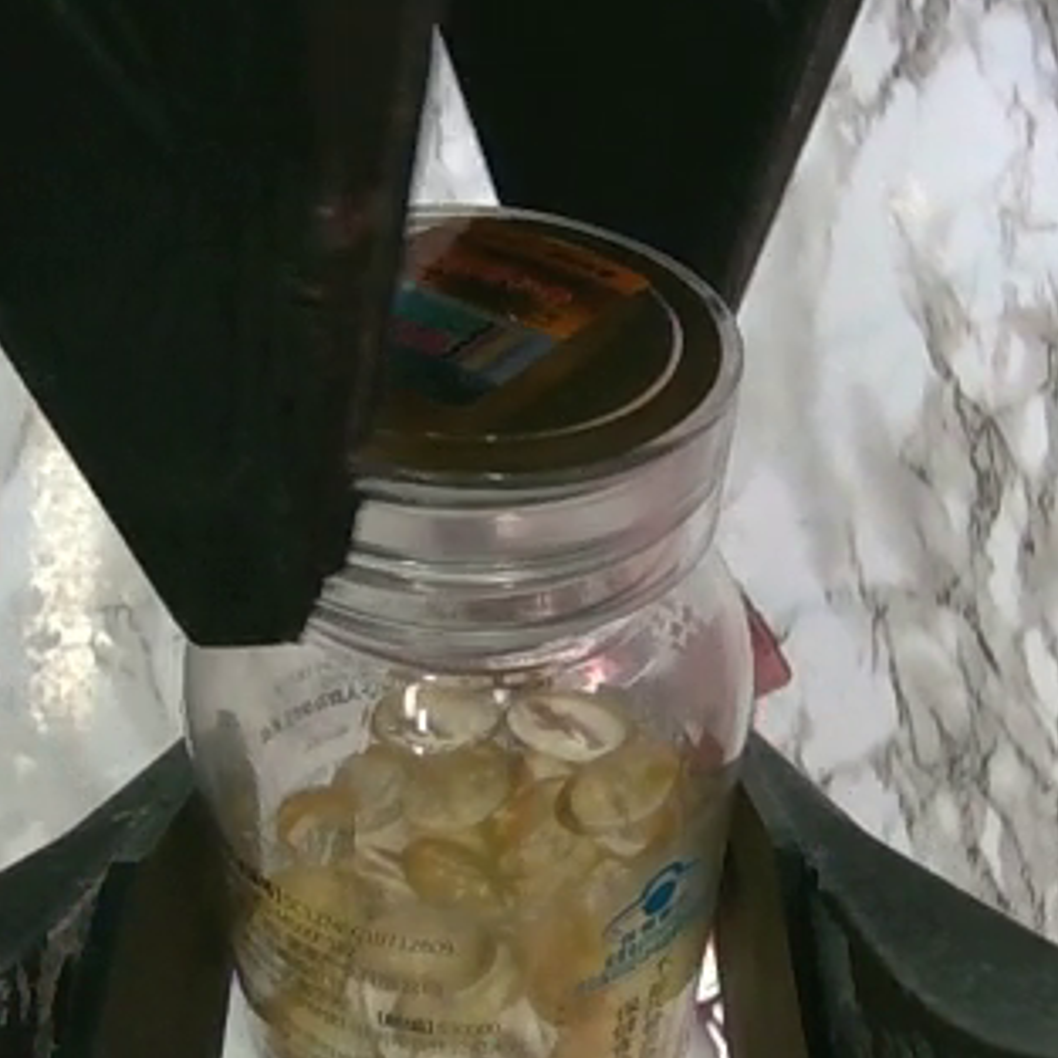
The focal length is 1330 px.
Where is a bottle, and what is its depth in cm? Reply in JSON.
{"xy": [468, 789], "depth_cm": 10.3}
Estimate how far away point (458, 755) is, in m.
0.10
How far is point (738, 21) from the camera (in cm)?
9.7
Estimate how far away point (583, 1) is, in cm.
10.4
